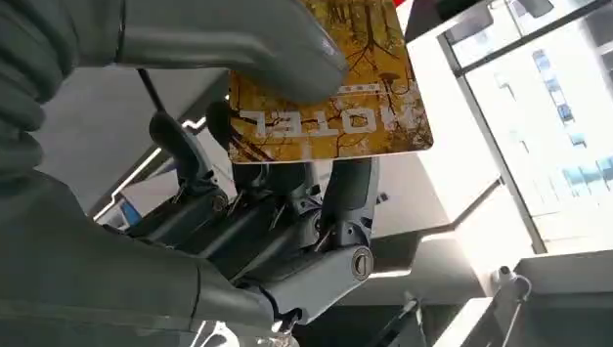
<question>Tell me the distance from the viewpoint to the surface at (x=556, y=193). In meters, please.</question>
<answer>3.346 m.</answer>
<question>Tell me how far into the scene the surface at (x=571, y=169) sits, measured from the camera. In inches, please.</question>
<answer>Around 126.5 in.</answer>
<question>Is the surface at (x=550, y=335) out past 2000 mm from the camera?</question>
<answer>yes</answer>
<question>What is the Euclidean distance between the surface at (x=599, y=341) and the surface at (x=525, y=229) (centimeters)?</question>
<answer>I get 105.9 cm.</answer>
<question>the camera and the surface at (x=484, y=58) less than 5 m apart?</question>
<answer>yes</answer>
